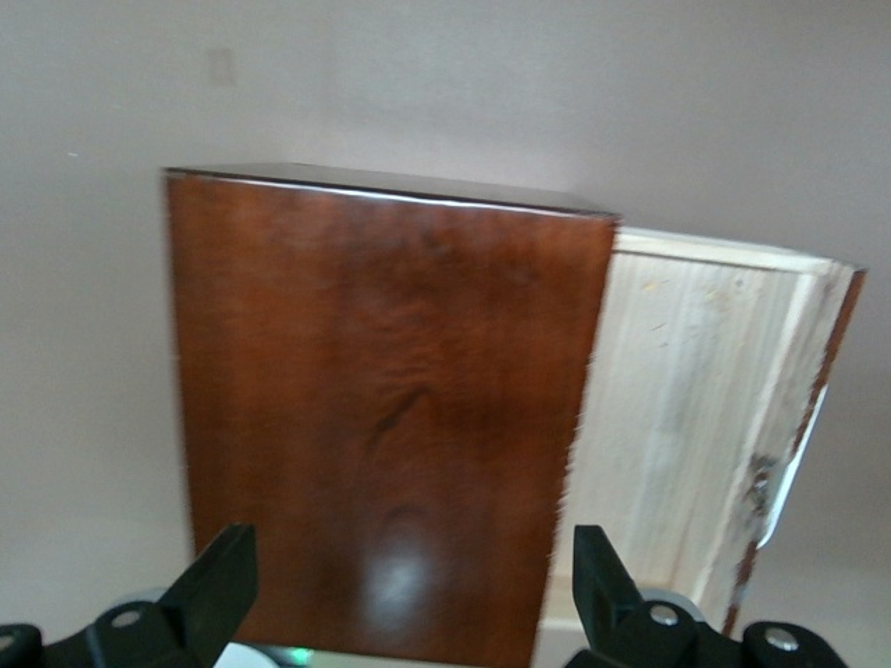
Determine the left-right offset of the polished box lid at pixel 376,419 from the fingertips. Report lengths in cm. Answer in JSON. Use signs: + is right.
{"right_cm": -3.7}
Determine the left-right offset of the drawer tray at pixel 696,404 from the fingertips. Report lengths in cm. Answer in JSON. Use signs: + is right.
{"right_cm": 20.8}
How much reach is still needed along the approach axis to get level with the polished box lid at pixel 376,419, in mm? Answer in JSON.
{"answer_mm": 180}
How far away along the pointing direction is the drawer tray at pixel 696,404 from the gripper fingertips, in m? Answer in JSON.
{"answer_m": 0.267}
